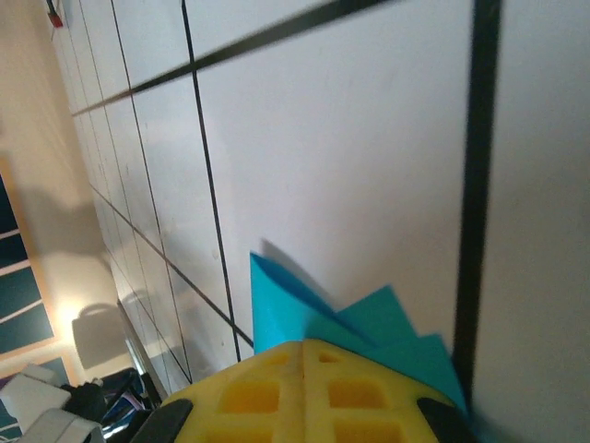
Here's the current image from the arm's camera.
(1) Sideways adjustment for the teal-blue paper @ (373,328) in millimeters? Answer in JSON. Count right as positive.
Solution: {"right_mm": 15}
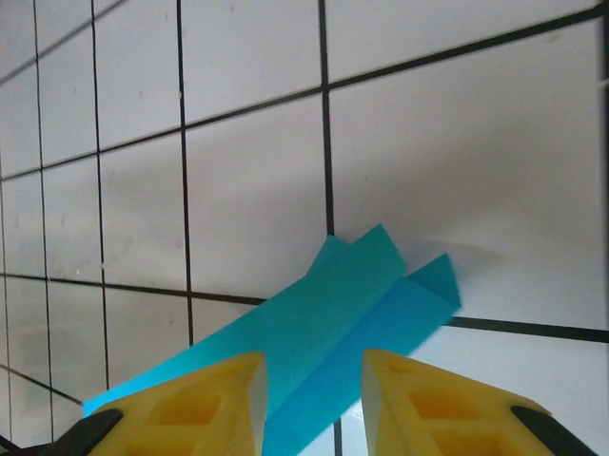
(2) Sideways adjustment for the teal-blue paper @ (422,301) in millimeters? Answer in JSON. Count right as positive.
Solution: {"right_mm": 41}
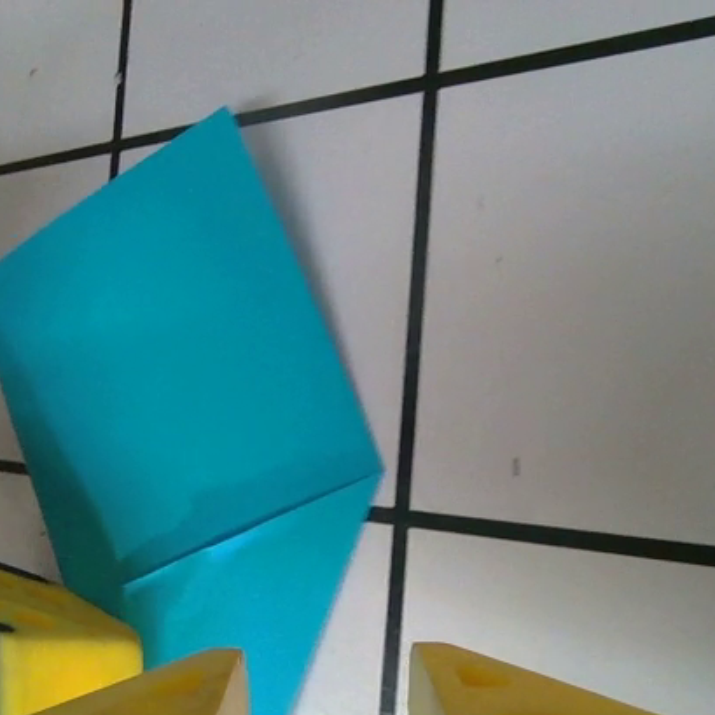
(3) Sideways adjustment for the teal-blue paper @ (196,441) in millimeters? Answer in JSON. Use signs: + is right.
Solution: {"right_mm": -32}
